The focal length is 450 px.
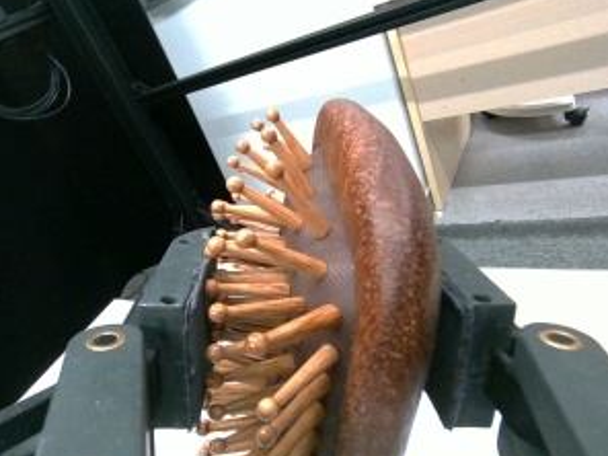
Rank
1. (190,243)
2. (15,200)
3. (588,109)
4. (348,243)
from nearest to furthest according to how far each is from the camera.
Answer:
(348,243)
(190,243)
(15,200)
(588,109)

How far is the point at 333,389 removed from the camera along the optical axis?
8.3 centimetres

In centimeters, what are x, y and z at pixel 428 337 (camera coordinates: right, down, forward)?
(1.9, 1.7, 7.2)

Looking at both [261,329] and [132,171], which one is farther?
[132,171]

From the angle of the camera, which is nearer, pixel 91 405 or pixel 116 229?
pixel 91 405

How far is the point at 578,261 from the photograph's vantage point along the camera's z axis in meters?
1.138

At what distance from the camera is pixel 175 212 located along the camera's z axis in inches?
58.28

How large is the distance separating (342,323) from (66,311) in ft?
4.776

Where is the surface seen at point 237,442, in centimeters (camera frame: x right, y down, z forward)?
(-1.4, 4.4, 8.9)

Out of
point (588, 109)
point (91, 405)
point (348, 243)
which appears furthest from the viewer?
point (588, 109)

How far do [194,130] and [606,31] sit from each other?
1.085m

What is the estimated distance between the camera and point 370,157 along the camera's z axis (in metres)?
0.083

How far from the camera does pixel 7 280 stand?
117.6 centimetres

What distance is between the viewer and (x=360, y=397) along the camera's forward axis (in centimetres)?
7.0

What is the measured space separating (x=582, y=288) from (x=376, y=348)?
13.00 inches

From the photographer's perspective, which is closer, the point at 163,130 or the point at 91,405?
the point at 91,405

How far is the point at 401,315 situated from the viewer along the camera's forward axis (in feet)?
0.227

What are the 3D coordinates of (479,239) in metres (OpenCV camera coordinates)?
(0.501, 0.033, 1.323)

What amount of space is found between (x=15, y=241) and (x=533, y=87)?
145.3 cm

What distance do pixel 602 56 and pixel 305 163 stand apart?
1.258m

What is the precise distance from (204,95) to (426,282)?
1622mm

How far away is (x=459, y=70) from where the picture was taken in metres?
1.225

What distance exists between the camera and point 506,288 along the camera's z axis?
363 millimetres
